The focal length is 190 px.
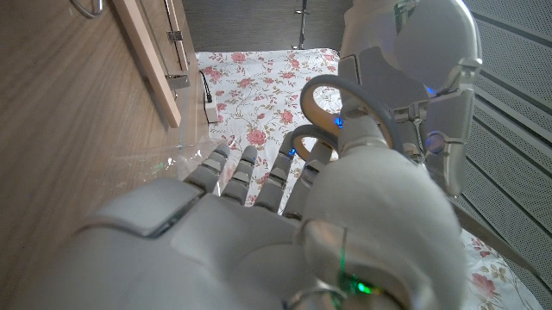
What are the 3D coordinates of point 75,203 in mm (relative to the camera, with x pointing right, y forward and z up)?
(-143, 134, -27)

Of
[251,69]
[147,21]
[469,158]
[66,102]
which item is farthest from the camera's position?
[469,158]

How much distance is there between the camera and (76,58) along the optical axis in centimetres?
15.5

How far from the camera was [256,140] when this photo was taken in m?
0.801

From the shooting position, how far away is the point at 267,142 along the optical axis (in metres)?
0.799

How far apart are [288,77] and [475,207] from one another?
1420 millimetres

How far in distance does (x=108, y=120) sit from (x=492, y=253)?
3.223 feet

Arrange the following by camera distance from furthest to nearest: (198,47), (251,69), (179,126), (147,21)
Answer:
(198,47)
(251,69)
(179,126)
(147,21)

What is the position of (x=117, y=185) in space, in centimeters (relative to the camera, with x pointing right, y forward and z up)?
(-15.4, 18.1, -2.1)

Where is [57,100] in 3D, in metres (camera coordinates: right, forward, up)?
(-0.154, 0.132, 0.039)

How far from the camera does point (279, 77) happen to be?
106.0cm

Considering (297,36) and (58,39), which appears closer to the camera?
(58,39)

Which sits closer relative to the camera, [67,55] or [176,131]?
[67,55]

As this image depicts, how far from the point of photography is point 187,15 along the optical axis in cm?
166.8

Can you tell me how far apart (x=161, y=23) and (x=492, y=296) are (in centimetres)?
105.2

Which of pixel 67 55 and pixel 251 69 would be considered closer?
pixel 67 55

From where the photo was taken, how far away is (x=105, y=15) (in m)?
0.204

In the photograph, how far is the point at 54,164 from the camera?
123 millimetres

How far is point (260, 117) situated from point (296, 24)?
1.541 metres

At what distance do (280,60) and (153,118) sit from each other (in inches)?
40.30

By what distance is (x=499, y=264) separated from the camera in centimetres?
58.5

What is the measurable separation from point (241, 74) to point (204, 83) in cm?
29.1

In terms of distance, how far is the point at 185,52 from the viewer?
58.2cm
